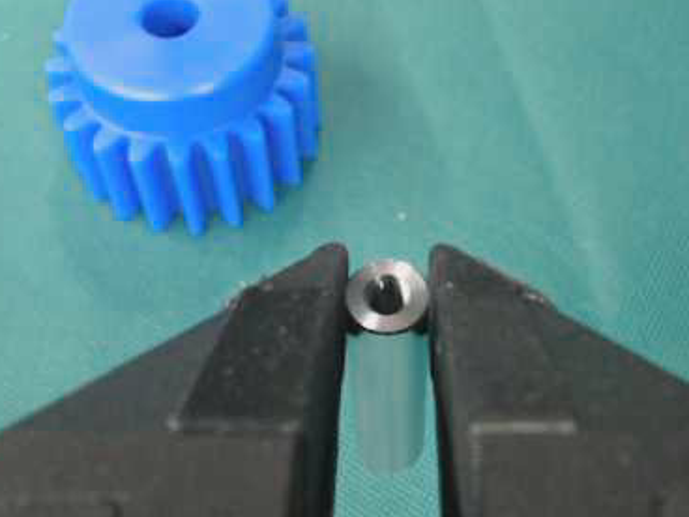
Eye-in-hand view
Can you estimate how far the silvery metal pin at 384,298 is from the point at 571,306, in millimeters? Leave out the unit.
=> 143
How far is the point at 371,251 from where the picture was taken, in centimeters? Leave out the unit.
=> 29.6
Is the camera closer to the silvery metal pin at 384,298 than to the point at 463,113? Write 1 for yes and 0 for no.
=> 1
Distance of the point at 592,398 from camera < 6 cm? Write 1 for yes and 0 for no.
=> 0
